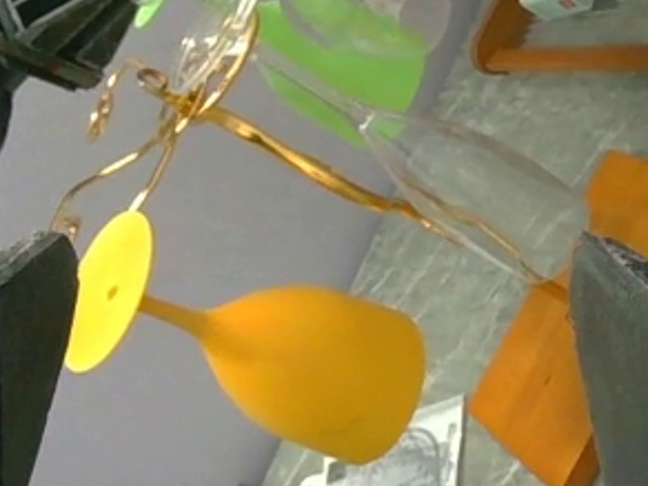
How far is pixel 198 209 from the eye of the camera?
2.943ft

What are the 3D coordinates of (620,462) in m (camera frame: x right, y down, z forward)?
(0.037, 0.027, 0.123)

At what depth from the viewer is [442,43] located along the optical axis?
96.5 cm

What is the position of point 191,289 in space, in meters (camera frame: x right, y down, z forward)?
(-0.121, 0.041, 0.907)

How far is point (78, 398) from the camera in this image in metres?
0.888

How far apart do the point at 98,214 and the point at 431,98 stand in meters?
0.346

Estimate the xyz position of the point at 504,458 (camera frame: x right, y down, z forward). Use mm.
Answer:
(123, 145, 670)

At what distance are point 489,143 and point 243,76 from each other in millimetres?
444

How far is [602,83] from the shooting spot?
744mm

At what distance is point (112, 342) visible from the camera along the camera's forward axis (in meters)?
0.419

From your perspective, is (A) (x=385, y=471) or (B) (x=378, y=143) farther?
(A) (x=385, y=471)

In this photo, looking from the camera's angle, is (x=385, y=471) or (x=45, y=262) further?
(x=385, y=471)

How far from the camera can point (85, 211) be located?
0.856 meters

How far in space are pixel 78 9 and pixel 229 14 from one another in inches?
3.98

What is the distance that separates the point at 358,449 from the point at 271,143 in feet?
0.543

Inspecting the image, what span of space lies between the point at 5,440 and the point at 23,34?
384 mm

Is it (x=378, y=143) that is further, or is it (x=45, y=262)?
(x=378, y=143)

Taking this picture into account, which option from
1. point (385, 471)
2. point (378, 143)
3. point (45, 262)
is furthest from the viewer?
point (385, 471)

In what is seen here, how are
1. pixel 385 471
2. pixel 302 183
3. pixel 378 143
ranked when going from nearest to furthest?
pixel 378 143, pixel 385 471, pixel 302 183

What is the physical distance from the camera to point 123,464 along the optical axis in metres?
0.915

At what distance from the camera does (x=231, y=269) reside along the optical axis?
3.011ft

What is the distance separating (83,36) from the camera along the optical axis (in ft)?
1.612

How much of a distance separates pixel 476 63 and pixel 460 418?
32.8cm
